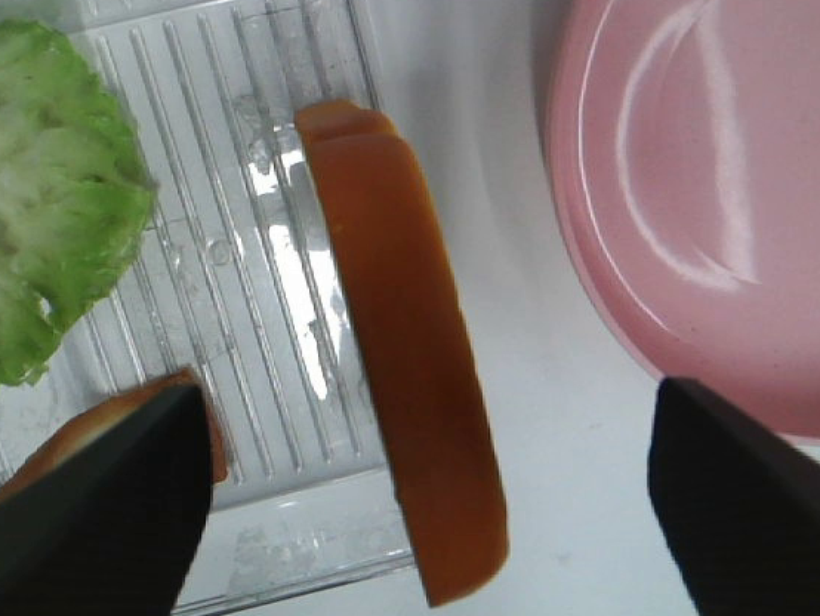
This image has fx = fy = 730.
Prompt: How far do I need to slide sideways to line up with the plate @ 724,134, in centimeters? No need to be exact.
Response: right: 10 cm

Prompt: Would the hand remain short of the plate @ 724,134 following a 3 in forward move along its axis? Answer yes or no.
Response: yes

